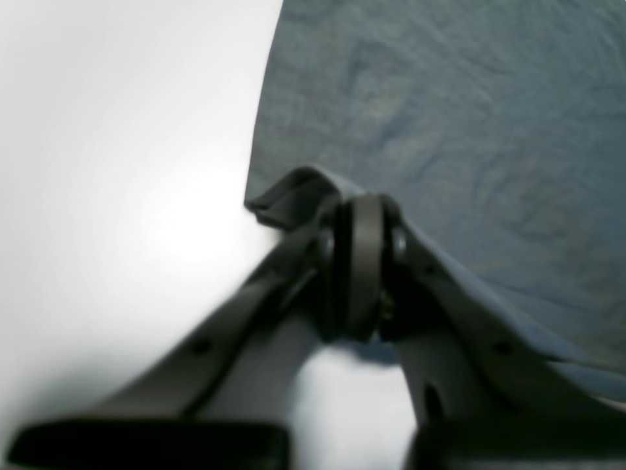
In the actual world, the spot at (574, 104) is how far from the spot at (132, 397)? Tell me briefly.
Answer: From the spot at (574, 104) to the spot at (132, 397) it is 0.37 m.
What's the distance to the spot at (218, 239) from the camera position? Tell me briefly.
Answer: The spot at (218, 239) lies at roughly 0.17 m from the camera.
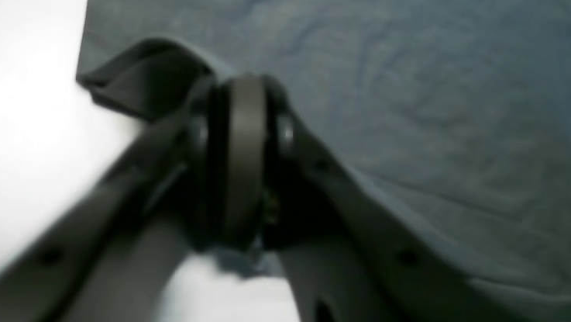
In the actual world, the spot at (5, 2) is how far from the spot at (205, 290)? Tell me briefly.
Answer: From the spot at (5, 2) to the spot at (205, 290) it is 0.14 m.
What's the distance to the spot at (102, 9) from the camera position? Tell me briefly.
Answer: The spot at (102, 9) lies at roughly 0.16 m from the camera.
